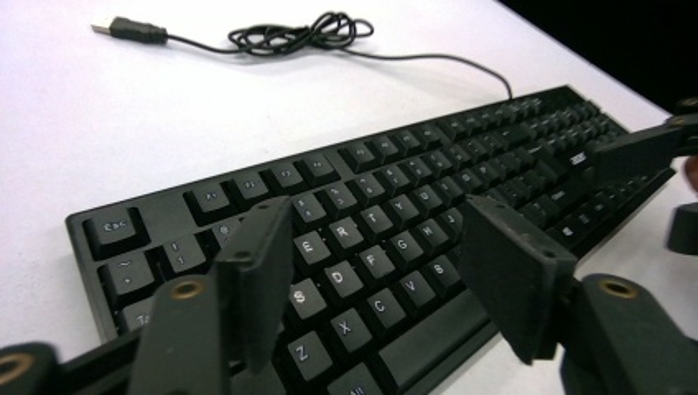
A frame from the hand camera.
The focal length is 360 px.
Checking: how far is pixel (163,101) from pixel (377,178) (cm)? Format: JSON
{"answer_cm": 14.1}
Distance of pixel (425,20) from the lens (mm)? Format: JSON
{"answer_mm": 423}
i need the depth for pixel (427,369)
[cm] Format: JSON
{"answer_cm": 14.1}
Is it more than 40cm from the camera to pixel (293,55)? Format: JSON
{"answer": false}
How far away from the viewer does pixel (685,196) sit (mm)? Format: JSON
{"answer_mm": 326}
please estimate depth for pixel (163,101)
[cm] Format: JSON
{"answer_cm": 21.9}
